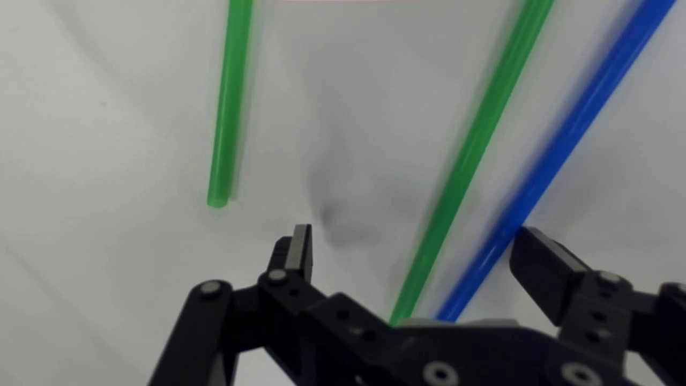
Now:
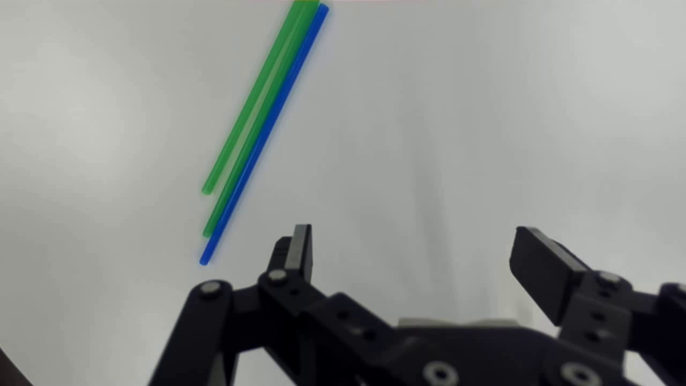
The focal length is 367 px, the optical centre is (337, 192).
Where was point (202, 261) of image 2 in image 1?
hidden
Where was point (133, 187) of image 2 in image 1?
[99, 216]
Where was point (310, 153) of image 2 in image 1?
[419, 59]
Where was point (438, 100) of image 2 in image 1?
out of view
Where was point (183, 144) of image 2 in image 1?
[147, 114]
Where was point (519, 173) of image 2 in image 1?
out of view
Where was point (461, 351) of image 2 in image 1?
on the gripper
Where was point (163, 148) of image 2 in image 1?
[116, 133]
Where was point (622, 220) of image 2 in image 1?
out of view
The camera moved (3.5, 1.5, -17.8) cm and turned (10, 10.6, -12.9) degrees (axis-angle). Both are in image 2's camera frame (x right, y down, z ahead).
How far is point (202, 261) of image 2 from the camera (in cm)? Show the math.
In image 1: hidden, so can't triangulate
Estimated depth ≈ 34.3 cm
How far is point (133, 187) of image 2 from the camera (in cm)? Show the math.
In image 1: (99, 216)
Lens distortion: small
With the camera's turn undone = (99, 216) rotated by (-10, -10.6, 12.9) degrees = (-24, 218)
Parallax in x = -24 − 133 = -157 px
Pixels from centre = -24 − 337 = -361 px
Depth = (focal length × move right − pixels from centre × move ahead) / parallax = (367 × 3.5 − (-361) × (-17.8)) / (-157) = (1284.5 − 6425.8) / (-157) = -5141.3 / (-157) = 32.7 cm
